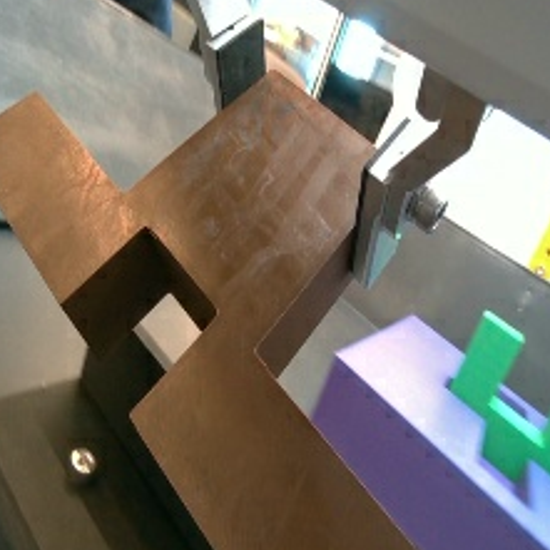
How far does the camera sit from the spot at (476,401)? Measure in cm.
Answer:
30.8 cm
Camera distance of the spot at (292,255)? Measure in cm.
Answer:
11.7 cm
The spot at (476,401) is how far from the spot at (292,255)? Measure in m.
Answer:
0.260 m
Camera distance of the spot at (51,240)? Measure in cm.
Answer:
12.1 cm
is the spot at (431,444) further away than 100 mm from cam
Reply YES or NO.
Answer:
YES
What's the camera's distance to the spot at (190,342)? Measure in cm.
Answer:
30.4 cm
